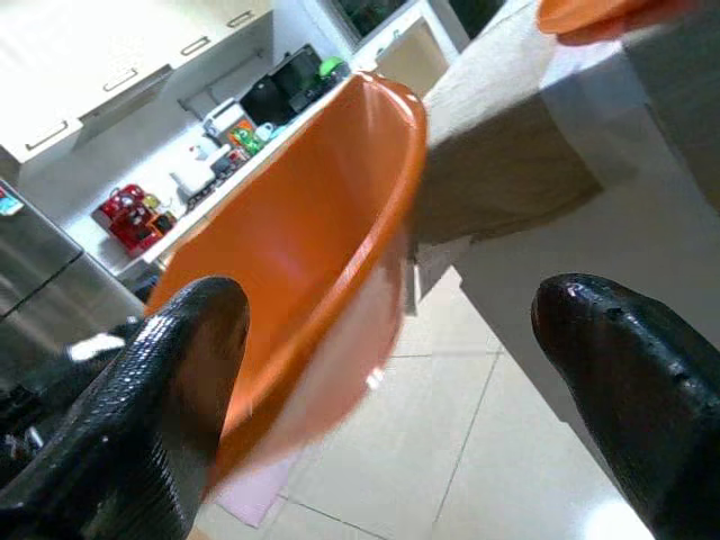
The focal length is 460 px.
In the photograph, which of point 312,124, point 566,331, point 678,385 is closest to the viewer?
point 678,385

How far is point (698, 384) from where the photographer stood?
6.0 cm

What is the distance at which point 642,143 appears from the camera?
0.277m

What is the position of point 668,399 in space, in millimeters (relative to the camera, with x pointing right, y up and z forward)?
(44, -19, 64)

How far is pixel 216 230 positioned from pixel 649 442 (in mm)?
254

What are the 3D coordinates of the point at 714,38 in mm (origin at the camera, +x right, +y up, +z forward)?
(177, 111, 225)

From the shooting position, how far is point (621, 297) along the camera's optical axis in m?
0.077

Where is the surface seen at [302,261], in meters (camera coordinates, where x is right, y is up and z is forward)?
(-0.033, 0.001, 0.266)

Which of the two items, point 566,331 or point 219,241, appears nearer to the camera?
point 566,331

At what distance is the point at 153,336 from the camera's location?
0.230 ft

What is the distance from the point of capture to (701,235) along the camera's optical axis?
1.011 ft

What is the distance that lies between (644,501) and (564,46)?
0.342m

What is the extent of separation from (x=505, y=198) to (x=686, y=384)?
304 mm

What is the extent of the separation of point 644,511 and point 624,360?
2.3cm

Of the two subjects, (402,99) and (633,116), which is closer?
(402,99)

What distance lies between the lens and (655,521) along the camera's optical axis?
67 mm

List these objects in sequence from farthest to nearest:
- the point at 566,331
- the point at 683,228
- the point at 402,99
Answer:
the point at 683,228
the point at 402,99
the point at 566,331

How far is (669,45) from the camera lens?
237 millimetres

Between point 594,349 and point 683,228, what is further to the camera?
point 683,228

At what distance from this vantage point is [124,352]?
0.223ft

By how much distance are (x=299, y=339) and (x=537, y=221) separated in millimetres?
292

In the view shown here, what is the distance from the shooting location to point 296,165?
26.1cm

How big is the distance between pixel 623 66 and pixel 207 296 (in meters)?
0.271
